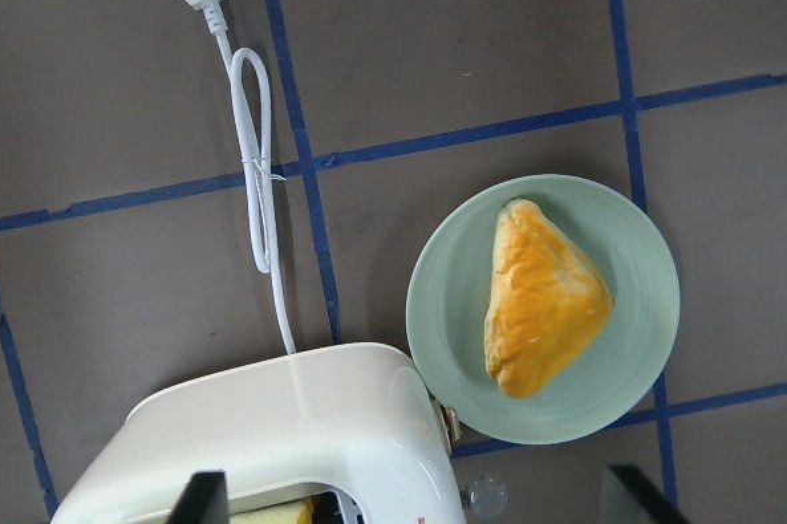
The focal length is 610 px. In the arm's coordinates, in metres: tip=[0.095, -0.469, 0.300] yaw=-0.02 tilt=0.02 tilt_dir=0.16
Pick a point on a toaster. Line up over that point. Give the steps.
Toaster: at (283, 459)
Spot straight below the gripper: (375, 300)
Error right in the picture ≈ -0.053 m
Error up in the picture ≈ -0.057 m
Picture right, in the arm's axes = (cos(yaw), sin(yaw)) = (cos(-0.02), sin(-0.02)) = (1.000, -0.020)
Picture up, in the arm's axes = (-sin(yaw), cos(yaw)) = (0.020, 1.000)
Move = error right × picture right + error up × picture up = -0.053 × (1.000, -0.020) + (-0.057) × (0.020, 1.000) = (-0.054, -0.056) m
New position = tip + move = (0.095, -0.469) + (-0.054, -0.056) = (0.041, -0.525) m
Length of the move = √((-0.054)² + (-0.056)²) = 0.078 m
Lined up already (within 0.02 m)? 0.078 ≥ 0.02, so no
